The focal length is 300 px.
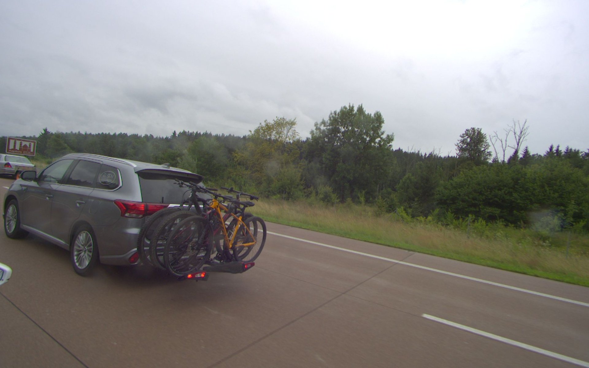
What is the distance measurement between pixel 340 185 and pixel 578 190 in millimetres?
23291

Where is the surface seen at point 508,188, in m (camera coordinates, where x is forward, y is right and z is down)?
(30.12, 21.17, -0.34)

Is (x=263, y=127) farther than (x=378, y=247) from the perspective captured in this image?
Yes

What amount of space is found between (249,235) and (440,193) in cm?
3748

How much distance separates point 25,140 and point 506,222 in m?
58.9

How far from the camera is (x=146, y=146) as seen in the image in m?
63.2

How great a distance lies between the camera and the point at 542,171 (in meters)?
30.1

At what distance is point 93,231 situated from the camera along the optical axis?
396cm

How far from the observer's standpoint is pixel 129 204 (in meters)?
3.64

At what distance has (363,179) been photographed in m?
43.2

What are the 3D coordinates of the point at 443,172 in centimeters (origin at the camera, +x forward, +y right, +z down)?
(5184, 2522, -323)

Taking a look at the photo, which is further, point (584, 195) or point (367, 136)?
point (367, 136)

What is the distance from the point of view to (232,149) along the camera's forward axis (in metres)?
71.5

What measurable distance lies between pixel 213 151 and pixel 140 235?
4400 centimetres

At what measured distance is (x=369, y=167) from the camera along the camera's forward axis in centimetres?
4075

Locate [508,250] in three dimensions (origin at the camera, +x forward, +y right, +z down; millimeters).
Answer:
(14232, 9993, 2621)

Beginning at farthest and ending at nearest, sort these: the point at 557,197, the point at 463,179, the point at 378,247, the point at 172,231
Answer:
the point at 463,179
the point at 557,197
the point at 378,247
the point at 172,231

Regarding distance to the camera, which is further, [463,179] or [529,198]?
[463,179]

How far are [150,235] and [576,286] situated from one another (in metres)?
10.8

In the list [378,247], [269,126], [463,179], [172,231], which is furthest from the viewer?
[269,126]

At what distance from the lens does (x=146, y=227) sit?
3.45 metres

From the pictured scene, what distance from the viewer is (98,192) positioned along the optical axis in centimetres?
441

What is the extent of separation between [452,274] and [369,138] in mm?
33129
